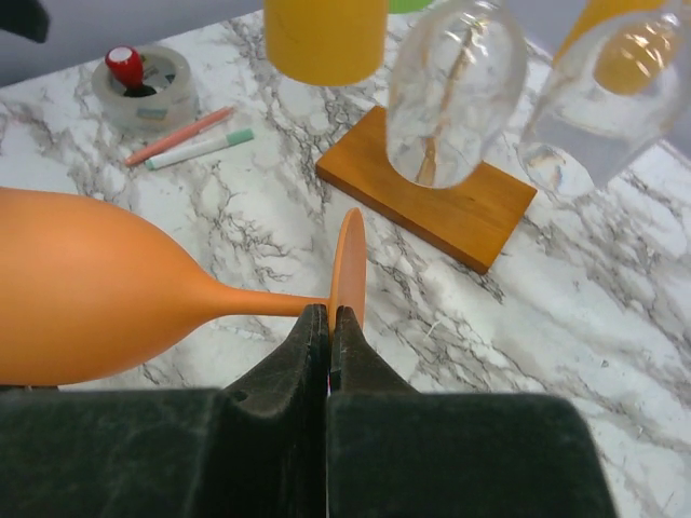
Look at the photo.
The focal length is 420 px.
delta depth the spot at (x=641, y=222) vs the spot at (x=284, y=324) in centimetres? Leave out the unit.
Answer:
8.0
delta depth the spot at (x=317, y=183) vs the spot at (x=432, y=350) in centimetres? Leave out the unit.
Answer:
8.7
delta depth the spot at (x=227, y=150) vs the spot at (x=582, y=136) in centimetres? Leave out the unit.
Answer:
24.2
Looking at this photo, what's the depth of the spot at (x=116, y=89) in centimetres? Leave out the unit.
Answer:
47.0
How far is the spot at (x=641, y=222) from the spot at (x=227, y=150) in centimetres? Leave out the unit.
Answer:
47.5
